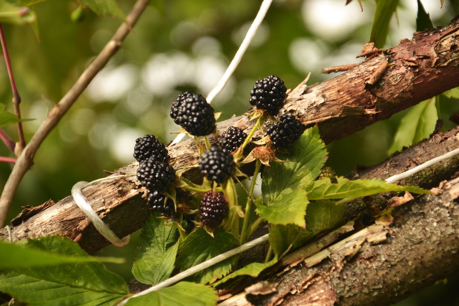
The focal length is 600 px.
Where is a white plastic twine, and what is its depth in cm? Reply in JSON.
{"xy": [94, 214], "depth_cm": 25.7}
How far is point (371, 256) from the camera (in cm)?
23.8
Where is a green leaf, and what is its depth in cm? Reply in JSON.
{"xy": [354, 188], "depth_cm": 23.1}
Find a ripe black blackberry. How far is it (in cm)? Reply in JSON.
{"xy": [193, 114], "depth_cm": 22.8}
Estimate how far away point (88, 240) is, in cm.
26.9
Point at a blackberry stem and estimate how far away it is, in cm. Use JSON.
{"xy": [249, 204], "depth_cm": 24.6}
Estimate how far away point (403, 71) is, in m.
0.274
